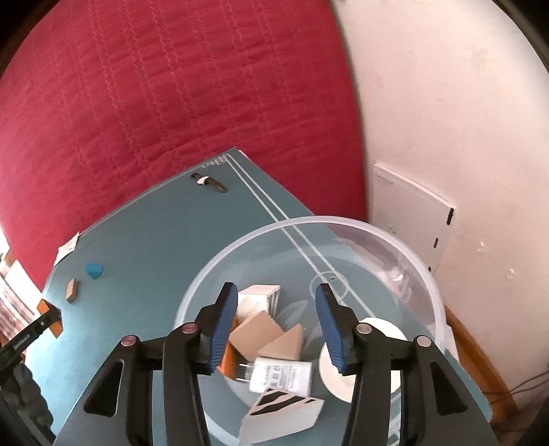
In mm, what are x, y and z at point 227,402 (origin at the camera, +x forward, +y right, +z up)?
(127, -38, -138)

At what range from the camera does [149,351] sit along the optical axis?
6.3cm

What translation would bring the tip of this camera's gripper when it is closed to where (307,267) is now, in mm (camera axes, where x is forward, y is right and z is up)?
(90, 34, -1)

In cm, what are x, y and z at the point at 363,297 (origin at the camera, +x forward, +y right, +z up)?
(17.5, 8.2, -6.0)

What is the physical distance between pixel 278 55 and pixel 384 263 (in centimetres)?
66.7

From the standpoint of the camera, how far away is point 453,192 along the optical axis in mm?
460

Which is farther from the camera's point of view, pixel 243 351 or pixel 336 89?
pixel 336 89

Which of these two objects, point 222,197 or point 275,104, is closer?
point 222,197

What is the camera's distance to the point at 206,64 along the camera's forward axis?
1.465ft

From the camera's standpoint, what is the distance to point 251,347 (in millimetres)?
143

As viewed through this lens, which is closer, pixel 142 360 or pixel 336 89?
pixel 142 360

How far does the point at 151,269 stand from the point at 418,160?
0.779 meters

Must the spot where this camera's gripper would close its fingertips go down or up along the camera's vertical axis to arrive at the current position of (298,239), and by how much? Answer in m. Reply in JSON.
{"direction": "up", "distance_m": 0.028}

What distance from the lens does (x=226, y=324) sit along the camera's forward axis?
8.8cm

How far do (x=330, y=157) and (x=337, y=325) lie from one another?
0.773 m

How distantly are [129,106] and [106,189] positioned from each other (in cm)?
27.6

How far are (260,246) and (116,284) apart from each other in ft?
0.871

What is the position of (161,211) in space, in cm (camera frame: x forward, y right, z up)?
(42.3, -25.1, 4.6)

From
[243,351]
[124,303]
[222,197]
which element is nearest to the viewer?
[243,351]

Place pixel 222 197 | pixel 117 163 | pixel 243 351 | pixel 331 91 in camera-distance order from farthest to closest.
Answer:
pixel 331 91, pixel 117 163, pixel 222 197, pixel 243 351

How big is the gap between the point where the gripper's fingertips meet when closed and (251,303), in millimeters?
53

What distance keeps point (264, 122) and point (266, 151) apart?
0.325ft

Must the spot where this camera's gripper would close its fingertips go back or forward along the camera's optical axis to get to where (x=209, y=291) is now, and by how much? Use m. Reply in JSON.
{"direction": "forward", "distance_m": 0.069}

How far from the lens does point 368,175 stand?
856 mm

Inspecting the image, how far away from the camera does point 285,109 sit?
603mm

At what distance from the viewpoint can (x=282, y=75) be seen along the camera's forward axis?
1.760 feet

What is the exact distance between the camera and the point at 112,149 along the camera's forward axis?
473 millimetres
